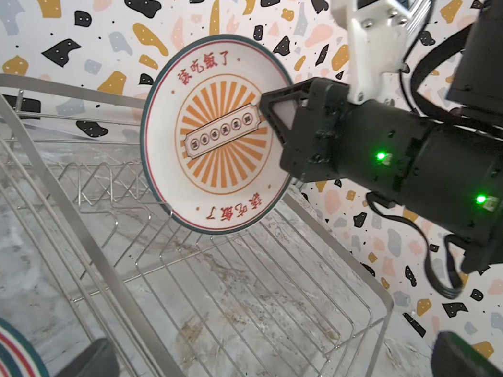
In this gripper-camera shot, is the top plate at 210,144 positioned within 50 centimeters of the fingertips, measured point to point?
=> yes
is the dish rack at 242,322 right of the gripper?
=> no
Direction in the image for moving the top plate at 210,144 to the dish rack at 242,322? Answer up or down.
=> down
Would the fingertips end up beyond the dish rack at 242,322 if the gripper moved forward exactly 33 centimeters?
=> yes
